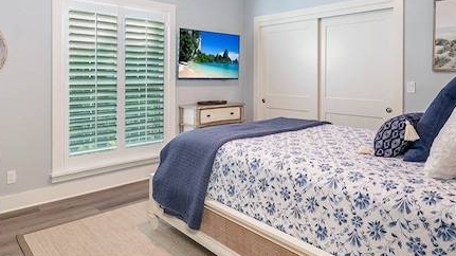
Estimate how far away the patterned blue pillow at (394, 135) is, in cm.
181.2
